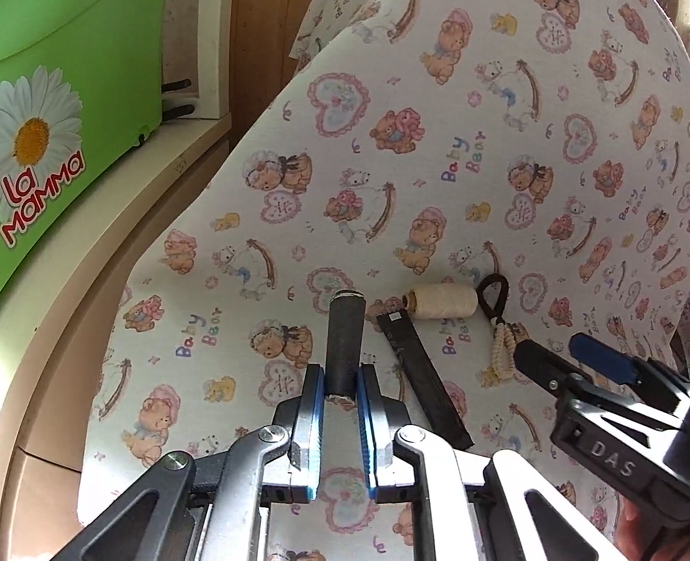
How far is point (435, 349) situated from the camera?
197 mm

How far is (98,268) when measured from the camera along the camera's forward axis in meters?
0.192

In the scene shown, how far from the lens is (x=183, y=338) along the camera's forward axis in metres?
0.172

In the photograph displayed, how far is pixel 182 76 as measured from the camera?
29.3 centimetres

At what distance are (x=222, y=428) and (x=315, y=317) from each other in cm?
9.1

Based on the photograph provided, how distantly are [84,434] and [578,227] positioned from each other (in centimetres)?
44.6

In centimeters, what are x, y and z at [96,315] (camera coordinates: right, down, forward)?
(-20.4, 2.7, 19.8)

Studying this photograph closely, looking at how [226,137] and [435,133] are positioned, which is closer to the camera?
[435,133]

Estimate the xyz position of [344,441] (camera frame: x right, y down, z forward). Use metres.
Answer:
(0.000, 0.085, 0.150)

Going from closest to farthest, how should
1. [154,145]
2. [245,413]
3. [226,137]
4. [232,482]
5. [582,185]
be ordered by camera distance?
[232,482] → [245,413] → [582,185] → [154,145] → [226,137]

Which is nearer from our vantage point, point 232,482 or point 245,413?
point 232,482

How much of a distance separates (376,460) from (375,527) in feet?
0.296

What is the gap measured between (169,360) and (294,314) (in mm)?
85

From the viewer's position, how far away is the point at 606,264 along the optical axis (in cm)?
21.6

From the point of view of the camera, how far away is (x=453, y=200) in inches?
7.73

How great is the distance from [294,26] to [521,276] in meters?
0.477

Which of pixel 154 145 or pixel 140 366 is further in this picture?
pixel 154 145

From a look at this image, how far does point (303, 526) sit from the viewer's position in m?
0.117

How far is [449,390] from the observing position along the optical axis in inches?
7.04

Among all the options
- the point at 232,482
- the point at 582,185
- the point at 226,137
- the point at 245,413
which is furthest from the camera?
the point at 226,137

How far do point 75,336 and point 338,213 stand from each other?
223 millimetres

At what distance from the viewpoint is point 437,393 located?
169 mm

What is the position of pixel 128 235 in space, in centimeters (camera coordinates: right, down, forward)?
(-19.2, -4.2, 22.9)
